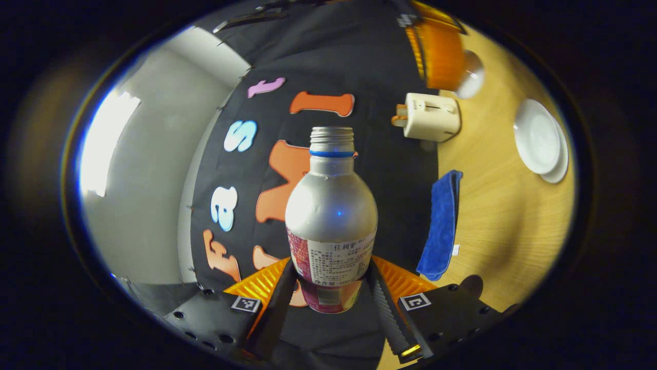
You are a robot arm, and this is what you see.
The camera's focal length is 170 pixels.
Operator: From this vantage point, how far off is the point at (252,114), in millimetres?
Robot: ~766 millimetres
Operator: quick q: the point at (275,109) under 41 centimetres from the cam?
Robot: nope
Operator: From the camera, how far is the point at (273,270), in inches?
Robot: ~4.3 inches
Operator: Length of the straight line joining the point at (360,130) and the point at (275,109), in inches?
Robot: ~17.8 inches
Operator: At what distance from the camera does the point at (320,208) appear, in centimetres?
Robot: ~8.7 centimetres
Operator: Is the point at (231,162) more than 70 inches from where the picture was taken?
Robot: nope
